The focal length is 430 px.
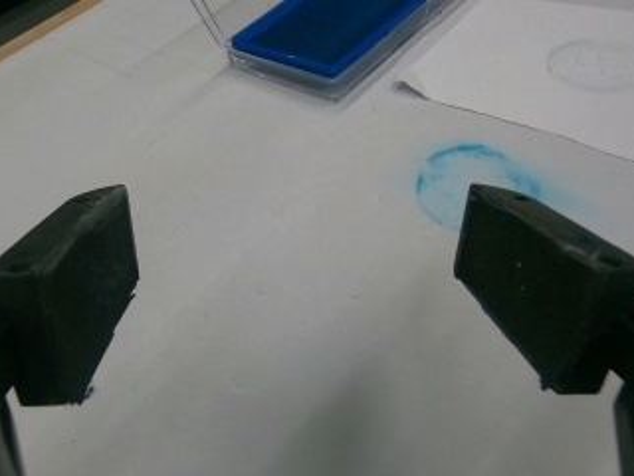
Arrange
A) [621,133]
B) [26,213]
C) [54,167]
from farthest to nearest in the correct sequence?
[54,167], [26,213], [621,133]

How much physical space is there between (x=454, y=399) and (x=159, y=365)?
0.10 meters

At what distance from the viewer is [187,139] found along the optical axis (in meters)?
0.23

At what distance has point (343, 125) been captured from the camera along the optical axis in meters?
0.22

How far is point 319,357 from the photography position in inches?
5.68

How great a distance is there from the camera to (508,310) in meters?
0.09

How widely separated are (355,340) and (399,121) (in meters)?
0.12

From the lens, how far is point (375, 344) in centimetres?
14.5

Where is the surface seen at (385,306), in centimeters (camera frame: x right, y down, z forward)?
(2.3, 2.4, 15.3)

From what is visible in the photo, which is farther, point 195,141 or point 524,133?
point 195,141

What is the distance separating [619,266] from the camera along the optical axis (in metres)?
0.07

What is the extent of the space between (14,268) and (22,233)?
0.17m

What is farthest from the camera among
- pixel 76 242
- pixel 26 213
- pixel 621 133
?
pixel 26 213

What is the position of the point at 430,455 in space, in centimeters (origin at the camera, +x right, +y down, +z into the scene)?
(3.1, 6.1, 12.3)

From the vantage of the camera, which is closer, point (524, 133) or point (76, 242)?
point (76, 242)

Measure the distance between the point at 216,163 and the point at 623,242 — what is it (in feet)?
0.56

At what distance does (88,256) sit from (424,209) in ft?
0.43

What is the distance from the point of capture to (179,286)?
0.17 metres

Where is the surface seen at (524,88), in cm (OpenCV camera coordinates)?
(9.7, -7.1, 21.3)

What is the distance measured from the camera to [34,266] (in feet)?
0.20

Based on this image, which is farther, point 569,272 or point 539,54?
point 539,54

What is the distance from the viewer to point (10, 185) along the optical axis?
23.0cm

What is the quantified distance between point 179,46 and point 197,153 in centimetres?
12.9
